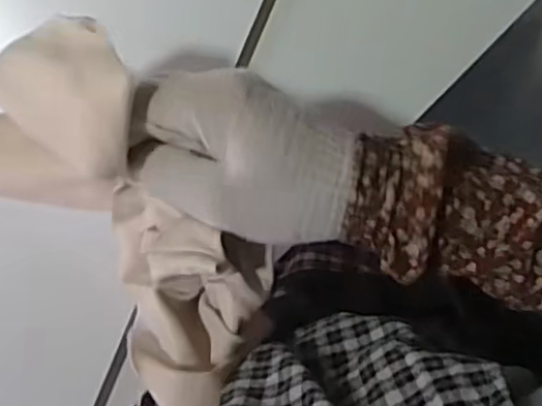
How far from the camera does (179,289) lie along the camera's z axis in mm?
363

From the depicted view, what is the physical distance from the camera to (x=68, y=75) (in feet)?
1.054

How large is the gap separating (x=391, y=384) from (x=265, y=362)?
7.4 cm

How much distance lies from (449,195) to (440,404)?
100mm

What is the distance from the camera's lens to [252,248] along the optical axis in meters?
0.361

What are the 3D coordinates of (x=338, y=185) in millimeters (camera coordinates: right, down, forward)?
(31, -8, 321)

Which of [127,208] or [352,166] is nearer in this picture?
[352,166]

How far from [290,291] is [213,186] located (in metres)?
0.152

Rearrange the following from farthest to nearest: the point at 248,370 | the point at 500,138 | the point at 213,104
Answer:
the point at 500,138, the point at 248,370, the point at 213,104

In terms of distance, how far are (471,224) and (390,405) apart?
95 mm

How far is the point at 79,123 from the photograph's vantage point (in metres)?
0.320

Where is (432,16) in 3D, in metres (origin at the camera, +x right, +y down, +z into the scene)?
(0.126, -0.146, 0.534)

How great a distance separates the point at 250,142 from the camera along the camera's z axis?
12.43 inches

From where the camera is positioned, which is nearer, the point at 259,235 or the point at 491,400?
the point at 491,400

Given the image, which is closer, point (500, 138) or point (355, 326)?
point (355, 326)

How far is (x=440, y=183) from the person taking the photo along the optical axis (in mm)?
320

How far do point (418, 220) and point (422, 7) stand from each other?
0.271 meters

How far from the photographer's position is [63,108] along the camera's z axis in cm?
32.6

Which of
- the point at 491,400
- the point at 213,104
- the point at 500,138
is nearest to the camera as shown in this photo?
the point at 491,400

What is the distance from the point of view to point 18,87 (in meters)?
0.346

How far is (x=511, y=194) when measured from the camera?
1.120 ft

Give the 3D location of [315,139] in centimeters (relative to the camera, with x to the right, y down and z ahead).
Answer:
(2.1, -3.0, 32.5)

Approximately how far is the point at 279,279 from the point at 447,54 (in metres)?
0.227
